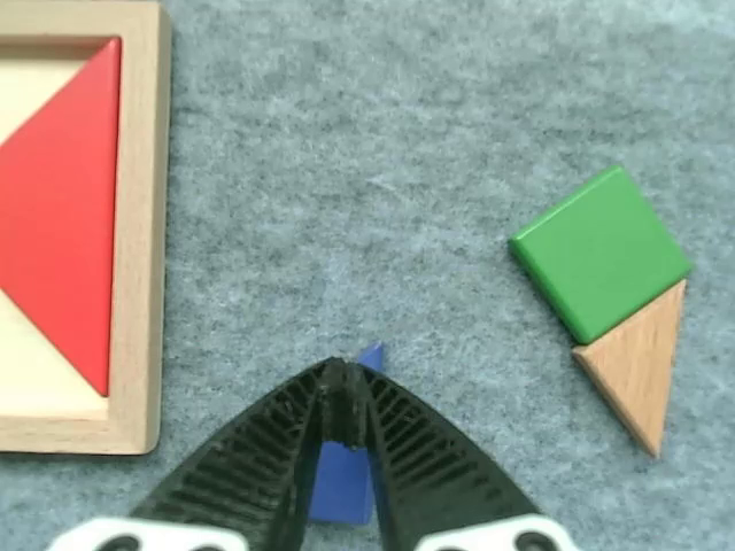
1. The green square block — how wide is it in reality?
3.6 cm
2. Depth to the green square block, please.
13.6 cm
